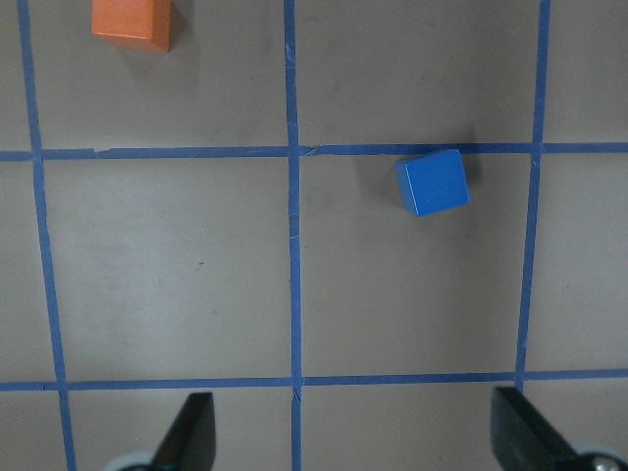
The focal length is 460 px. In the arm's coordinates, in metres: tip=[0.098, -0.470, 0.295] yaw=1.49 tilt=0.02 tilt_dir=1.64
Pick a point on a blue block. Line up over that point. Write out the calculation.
Blue block: pixel (433, 181)
Going straight down, the gripper lands at: (322, 260)
Error right in the image ≈ 0.097 m
Error up in the image ≈ 0.077 m
Image right, in the arm's axes = (cos(yaw), sin(yaw)) = (cos(1.49), sin(1.49)) = (0.081, 0.997)
Image up, in the arm's axes = (-sin(yaw), cos(yaw)) = (-0.997, 0.081)
Move = error right × image right + error up × image up = 0.097 × (0.081, 0.997) + 0.077 × (-0.997, 0.081) = (-0.069, 0.103) m
Target = tip + move = (0.098, -0.470) + (-0.069, 0.103) = (0.029, -0.367) m
Distance to move = √((-0.069)² + 0.103²) = 0.124 m
Lined up to begin with (within 0.02 m)? 0.124 ≥ 0.02, so no
